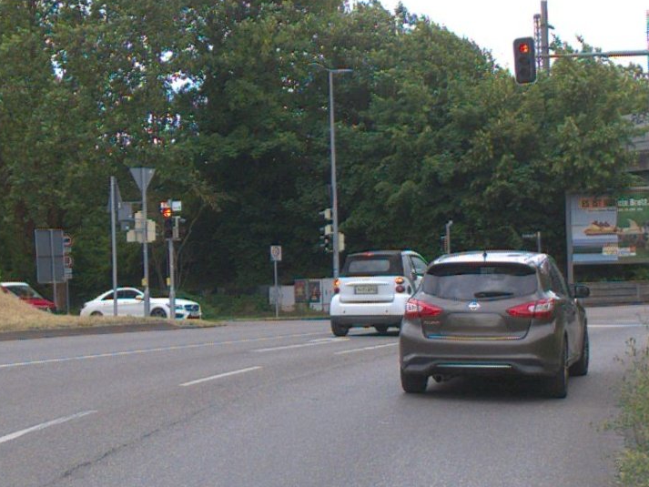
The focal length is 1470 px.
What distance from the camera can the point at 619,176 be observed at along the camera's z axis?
5852 cm

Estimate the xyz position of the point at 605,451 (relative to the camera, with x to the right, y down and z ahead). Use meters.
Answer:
(2.24, 1.59, 12.03)

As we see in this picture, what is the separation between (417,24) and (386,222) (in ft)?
35.6

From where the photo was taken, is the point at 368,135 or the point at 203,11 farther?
the point at 203,11

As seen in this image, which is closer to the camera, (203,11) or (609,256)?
(609,256)

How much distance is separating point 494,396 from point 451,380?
32.6 inches

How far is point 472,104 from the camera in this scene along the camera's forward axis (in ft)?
199

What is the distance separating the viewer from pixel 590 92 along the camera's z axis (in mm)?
60414

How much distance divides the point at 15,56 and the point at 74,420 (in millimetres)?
48775

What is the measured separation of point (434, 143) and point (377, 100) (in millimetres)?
3139

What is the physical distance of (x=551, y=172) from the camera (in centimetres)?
5877

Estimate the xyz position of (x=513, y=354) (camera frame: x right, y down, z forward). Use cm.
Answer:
(192, 108, 1523)

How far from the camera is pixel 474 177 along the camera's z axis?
6188cm

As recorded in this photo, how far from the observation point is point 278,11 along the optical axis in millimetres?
66781

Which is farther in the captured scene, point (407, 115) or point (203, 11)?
point (203, 11)

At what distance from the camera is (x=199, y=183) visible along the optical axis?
210ft

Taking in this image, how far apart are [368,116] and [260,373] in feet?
150

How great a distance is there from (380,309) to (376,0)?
42811 millimetres

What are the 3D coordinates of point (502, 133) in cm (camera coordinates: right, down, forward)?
(705, -417, 5949)

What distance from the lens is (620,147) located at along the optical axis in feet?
191

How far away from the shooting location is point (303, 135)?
2621 inches
